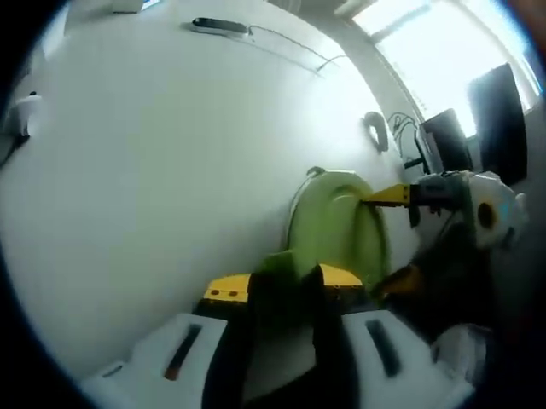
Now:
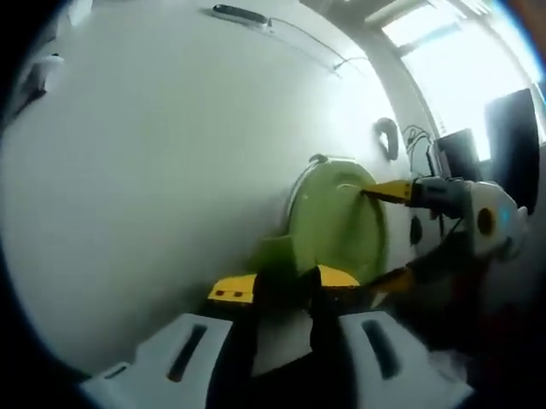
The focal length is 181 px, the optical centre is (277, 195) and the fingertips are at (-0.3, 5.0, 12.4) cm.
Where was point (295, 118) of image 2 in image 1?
[283, 128]
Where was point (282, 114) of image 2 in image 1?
[270, 127]
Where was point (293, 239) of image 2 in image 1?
[294, 254]
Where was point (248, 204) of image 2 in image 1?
[248, 222]
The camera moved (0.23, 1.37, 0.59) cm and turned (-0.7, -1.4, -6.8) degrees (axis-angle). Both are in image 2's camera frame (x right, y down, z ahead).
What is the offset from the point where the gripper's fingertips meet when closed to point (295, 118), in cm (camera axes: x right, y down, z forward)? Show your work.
Same point in image 1: (283, 128)
Lens distortion: small
With the camera's turn undone = (283, 128) rotated by (0.7, 1.4, 6.8) degrees = (296, 127)
Parallax in y = 127 - 118 = 9 px, too small to triangulate
Depth by eye: about 25.1 cm
Right of the camera: about 2.7 cm
Down from the camera: about -11.6 cm
Offset = (right, down, depth) - fingertips = (2.7, -11.6, 25.1) - (-0.3, 5.0, 12.4) = (3.0, -16.6, 12.7) cm
Between the fingers? no
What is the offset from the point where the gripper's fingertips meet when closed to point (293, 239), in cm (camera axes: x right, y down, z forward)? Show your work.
Same point in image 1: (294, 254)
Lens distortion: small
With the camera's turn undone = (294, 254) rotated by (0.7, 1.4, 6.8) degrees = (291, 254)
Parallax in y = 254 - 239 = 15 px
Pixels from centre = 254 - 195 = 59 px
Depth = (focal length * move down - pixels from centre * move ahead) / parallax = (181 * 1.37 - 59 * 0.59) / 15 = (247.97 - 34.81) / 15 = 213.16 / 15 = 14.2 cm
Right of the camera = (x - centre x) * depth / focal length = (293 - 277) * 14.2 / 181 = 1.3 cm
Down from the camera = (y - centre y) * depth / focal length = (239 - 195) * 14.2 / 181 = 3.5 cm
Offset = (right, down, depth) - fingertips = (1.3, 3.5, 14.2) - (-0.3, 5.0, 12.4) = (1.6, -1.5, 1.8) cm
Between the fingers? no
